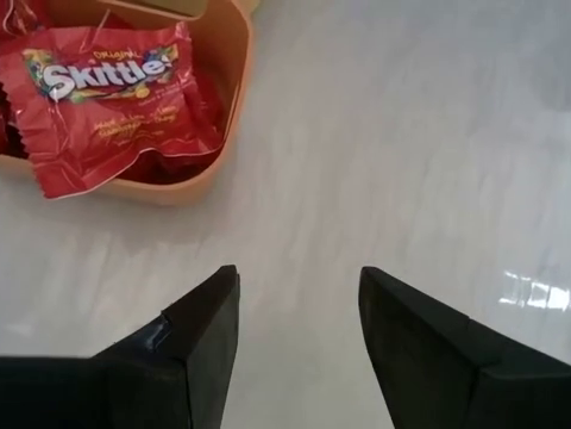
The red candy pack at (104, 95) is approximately 0.071 meters in width.
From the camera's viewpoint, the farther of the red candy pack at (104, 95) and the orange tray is the orange tray.
